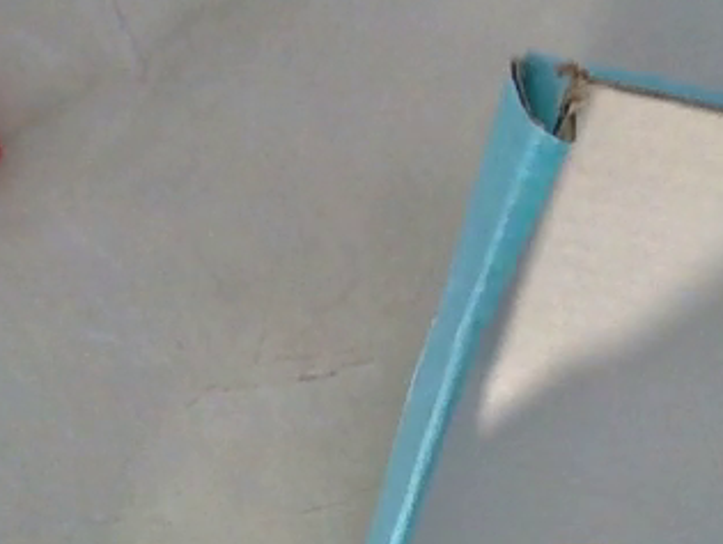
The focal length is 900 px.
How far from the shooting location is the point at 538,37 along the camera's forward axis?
19.4 cm

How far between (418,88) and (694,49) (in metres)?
0.06

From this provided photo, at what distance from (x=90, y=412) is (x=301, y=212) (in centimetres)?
6.0

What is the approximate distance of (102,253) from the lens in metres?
0.18

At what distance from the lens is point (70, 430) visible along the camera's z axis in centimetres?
18.4

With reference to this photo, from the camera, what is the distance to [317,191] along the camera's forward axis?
18.9 cm

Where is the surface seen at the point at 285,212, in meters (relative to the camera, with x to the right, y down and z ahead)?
(-0.016, -0.012, 0.188)

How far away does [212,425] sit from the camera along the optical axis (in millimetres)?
186

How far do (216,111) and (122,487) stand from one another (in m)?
0.08

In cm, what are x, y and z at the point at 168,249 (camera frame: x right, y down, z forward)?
(-4.0, -0.5, 18.6)

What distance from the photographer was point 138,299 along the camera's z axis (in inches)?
7.29

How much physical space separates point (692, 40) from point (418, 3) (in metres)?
0.06

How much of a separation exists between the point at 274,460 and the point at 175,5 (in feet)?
0.32

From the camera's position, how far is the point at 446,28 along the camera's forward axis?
0.19 meters

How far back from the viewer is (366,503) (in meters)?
0.19

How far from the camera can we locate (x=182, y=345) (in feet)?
0.61

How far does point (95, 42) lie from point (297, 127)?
0.148 ft

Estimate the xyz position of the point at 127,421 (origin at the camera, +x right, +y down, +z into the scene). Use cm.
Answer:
(-4.8, 3.1, 18.5)
